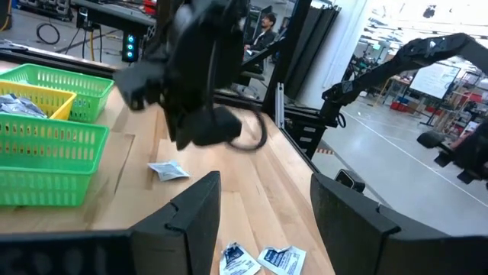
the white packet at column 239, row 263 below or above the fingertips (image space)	below
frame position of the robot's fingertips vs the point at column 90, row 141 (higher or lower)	lower
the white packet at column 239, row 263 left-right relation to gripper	left
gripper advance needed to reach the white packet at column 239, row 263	11.3 cm
